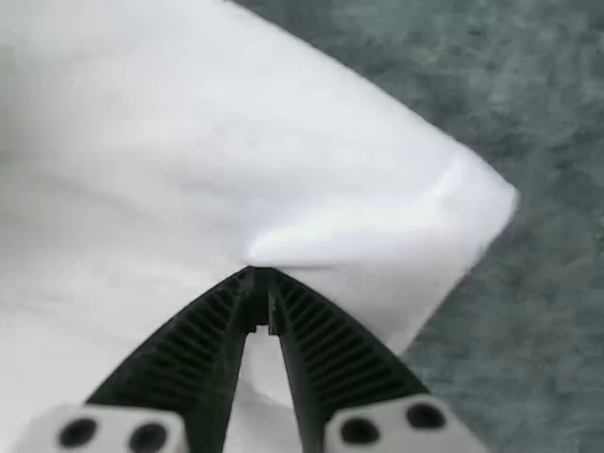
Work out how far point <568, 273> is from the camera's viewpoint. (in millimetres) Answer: The camera is 132 millimetres from point <568, 273>.
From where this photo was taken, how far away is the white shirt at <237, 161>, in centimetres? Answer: 12 centimetres.
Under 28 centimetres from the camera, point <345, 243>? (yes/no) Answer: Yes.
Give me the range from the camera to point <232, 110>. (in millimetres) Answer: The camera is 115 millimetres from point <232, 110>.
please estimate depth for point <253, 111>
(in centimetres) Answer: About 12 centimetres from the camera.
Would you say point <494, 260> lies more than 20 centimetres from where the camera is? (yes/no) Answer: No.
